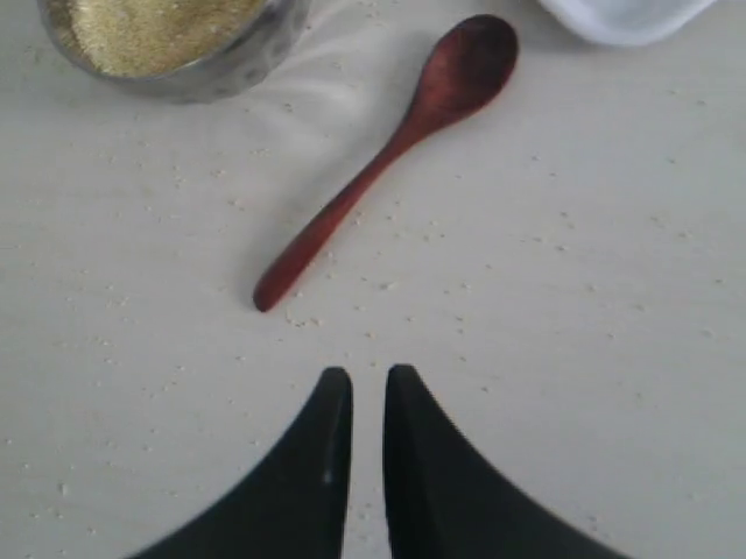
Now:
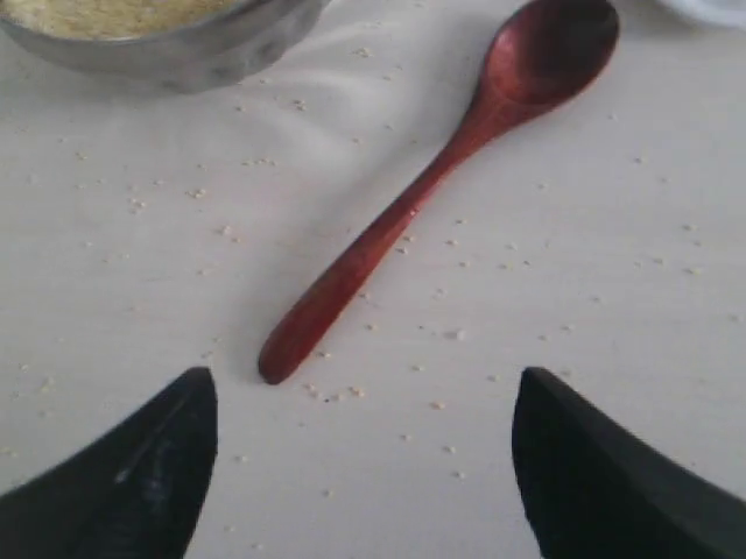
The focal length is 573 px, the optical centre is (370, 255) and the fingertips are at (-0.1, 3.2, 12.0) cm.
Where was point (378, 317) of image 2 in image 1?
[335, 270]
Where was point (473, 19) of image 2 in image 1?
[421, 36]
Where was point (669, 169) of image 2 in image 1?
[558, 166]
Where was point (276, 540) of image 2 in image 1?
[259, 412]
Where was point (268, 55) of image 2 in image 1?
[252, 79]
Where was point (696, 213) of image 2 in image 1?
[573, 202]
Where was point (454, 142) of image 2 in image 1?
[393, 140]
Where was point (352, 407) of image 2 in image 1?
[313, 331]
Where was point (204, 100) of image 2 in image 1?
[223, 105]
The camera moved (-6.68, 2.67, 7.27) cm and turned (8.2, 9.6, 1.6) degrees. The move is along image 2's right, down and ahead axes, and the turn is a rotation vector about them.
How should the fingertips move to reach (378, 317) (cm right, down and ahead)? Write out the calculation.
Same point in image 1: (335, 270)
Lens distortion: small
Corrected for the turn = (335, 270) rotated by (-8.2, -9.6, -1.6) degrees = (237, 357)
Parallax in x = 237 - 378 = -141 px
Pixels from centre = 237 - 370 = -133 px
Depth = (focal length * move right - pixels from centre * move ahead) / parallax = (573 * (-6.68) - (-133) * 7.27) / (-141) = (-3827.64 - (-966.91)) / (-141) = -2860.73 / (-141) = 20.3 cm
Right of the camera = (x - centre x) * depth / focal length = (378 - 370) * 20.3 / 573 = 0.3 cm
Down from the camera = (y - centre y) * depth / focal length = (317 - 255) * 20.3 / 573 = 2.2 cm
From the fingertips = (right, down, depth) - fingertips = (0.3, 2.2, 20.3) - (-0.1, 3.2, 12.0) = (0.4, -1.0, 8.3) cm
If I closed now, would that point be between the fingertips? no
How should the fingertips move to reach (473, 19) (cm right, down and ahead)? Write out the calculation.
Same point in image 1: (421, 36)
Lens distortion: small
Corrected for the turn = (421, 36) rotated by (-8.2, -9.6, -1.6) degrees = (320, 126)
Parallax in x = 320 - 473 = -153 px
Pixels from centre = 320 - 370 = -50 px
Depth = (focal length * move right - pixels from centre * move ahead) / parallax = (573 * (-6.68) - (-50) * 7.27) / (-153) = (-3827.64 - (-363.5)) / (-153) = -3464.14 / (-153) = 22.6 cm
Right of the camera = (x - centre x) * depth / focal length = (473 - 370) * 22.6 / 573 = 4.1 cm
Down from the camera = (y - centre y) * depth / focal length = (19 - 255) * 22.6 / 573 = -9.3 cm
From the fingertips = (right, down, depth) - fingertips = (4.1, -9.3, 22.6) - (-0.1, 3.2, 12.0) = (4.2, -12.5, 10.6) cm
If I closed now, would that point be between the fingertips? no
